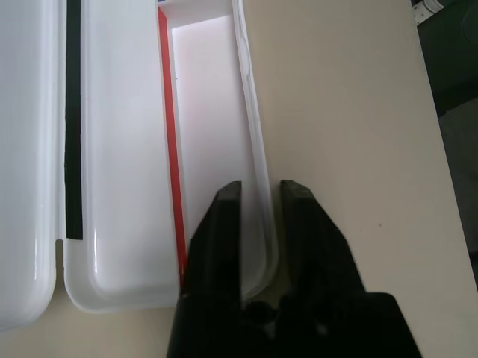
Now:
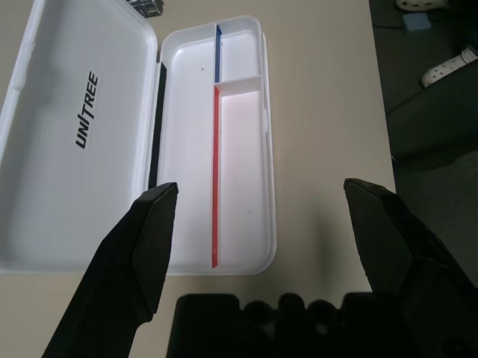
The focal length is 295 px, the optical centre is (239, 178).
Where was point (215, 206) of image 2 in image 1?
[177, 193]
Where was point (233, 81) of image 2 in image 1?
[187, 0]
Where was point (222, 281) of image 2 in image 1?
hidden
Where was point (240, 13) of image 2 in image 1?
out of view
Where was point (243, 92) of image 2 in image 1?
[203, 16]
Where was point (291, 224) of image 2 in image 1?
hidden
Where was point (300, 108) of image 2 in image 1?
[292, 36]
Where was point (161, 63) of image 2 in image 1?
out of view
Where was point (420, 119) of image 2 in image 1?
hidden
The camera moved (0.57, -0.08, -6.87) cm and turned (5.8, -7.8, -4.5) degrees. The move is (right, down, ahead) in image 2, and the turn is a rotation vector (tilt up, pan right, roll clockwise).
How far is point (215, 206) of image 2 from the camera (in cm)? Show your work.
In image 1: (177, 193)
Lens distortion: small
With the camera's turn undone = (177, 193) rotated by (-5.8, 7.8, 4.5) degrees = (215, 219)
Shift in y = 219 - 206 = 13 px
Pixels from centre = 219 - 178 = 41 px
Depth = (focal length * move down - pixels from centre * move ahead) / shift = (295 * (-0.08) - 41 * (-6.87)) / 13 = (-23.6 - (-281.67)) / 13 = 258.07 / 13 = 19.9 cm
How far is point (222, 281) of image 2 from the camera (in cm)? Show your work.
In image 1: hidden, so can't triangulate
Depth by eye: about 18.4 cm
